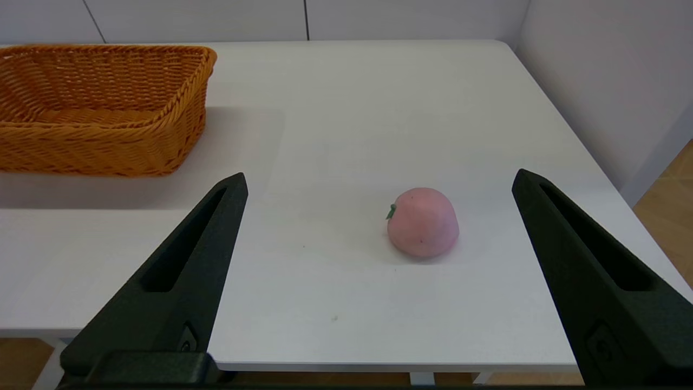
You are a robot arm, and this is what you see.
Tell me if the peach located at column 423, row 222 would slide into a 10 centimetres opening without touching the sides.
yes

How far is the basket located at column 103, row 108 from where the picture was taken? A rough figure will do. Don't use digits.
forty-eight centimetres

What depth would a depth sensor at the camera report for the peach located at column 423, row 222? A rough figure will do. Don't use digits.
twenty-seven centimetres

